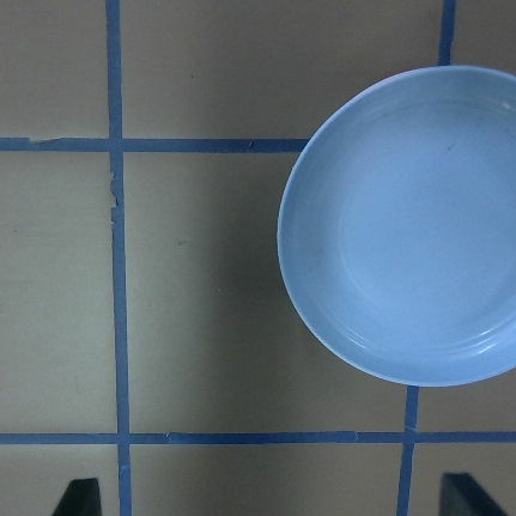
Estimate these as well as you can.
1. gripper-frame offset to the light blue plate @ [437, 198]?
0.149 m to the right / 0.097 m up / 0.278 m forward
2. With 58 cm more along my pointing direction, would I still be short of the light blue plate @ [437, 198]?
No
